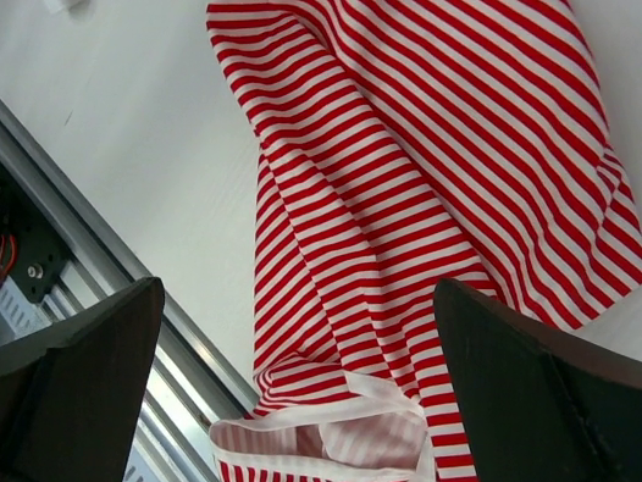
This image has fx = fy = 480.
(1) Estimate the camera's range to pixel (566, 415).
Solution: I'd estimate 78 millimeters.
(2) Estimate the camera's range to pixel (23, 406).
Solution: I'd estimate 75 millimeters.
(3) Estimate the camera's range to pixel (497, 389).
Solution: I'd estimate 105 millimeters.
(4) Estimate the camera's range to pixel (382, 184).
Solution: I'd estimate 285 millimeters.
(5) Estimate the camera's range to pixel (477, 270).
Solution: I'd estimate 269 millimeters.
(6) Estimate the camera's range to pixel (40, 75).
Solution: I'd estimate 432 millimeters.
